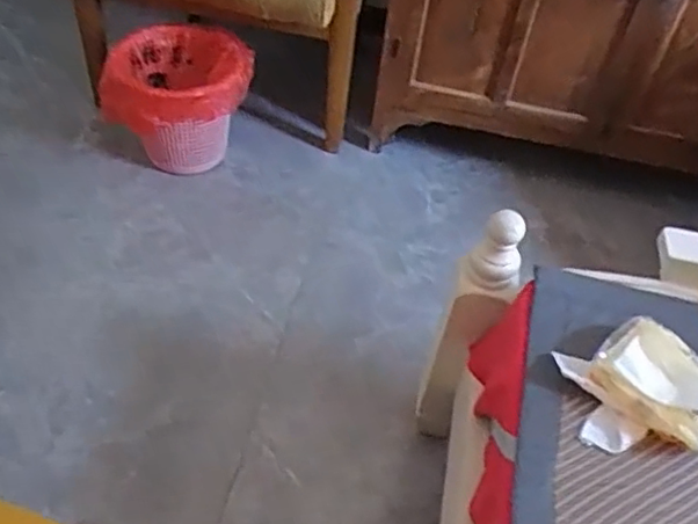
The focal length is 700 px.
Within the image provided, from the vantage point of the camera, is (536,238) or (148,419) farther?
(536,238)

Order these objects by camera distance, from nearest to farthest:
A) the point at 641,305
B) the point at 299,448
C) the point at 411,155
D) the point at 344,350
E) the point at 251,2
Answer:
the point at 641,305 → the point at 299,448 → the point at 344,350 → the point at 251,2 → the point at 411,155

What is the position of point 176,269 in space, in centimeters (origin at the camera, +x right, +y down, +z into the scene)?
(-34.1, 1.5, 139.6)

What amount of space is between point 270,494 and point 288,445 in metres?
0.085

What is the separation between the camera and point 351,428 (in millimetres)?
1177

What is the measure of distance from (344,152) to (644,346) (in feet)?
3.559

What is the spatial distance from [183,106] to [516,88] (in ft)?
2.301

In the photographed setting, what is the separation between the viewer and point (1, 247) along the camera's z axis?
1421 mm

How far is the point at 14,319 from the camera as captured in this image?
50.02 inches

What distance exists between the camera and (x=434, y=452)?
113.5 centimetres

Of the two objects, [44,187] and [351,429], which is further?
[44,187]

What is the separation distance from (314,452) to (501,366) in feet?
1.517

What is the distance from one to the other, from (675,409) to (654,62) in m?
0.971

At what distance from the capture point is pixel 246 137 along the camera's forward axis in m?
1.713

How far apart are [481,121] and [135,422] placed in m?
0.967

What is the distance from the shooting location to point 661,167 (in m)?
1.549

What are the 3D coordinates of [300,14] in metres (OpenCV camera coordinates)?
(-0.098, -0.502, 1.429)

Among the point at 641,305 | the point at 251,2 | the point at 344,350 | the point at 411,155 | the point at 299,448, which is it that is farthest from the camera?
the point at 411,155

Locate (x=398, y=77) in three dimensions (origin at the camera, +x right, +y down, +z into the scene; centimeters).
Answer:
(10.8, -40.3, 153.8)

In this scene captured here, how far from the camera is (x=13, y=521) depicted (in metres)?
0.274

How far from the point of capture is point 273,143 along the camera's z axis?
1698 millimetres

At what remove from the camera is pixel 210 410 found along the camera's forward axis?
1.184 meters

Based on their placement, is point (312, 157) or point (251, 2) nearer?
point (251, 2)
